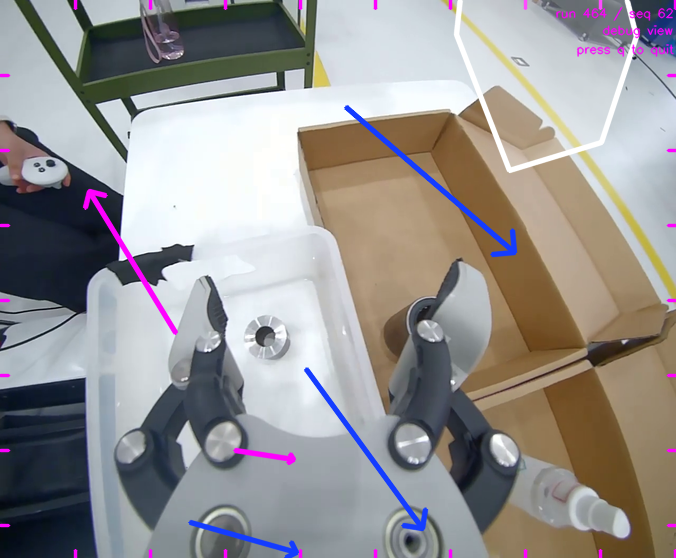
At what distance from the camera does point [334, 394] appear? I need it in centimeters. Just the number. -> 25.4
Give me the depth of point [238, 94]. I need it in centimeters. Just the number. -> 100.7
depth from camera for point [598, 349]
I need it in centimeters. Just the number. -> 21.3
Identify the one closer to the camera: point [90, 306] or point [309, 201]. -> point [90, 306]
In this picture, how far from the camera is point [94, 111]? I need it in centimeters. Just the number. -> 63.4
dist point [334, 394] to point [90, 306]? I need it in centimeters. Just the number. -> 22.1
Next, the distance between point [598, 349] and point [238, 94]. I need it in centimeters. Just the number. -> 127.3
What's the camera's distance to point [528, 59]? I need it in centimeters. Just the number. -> 167.1
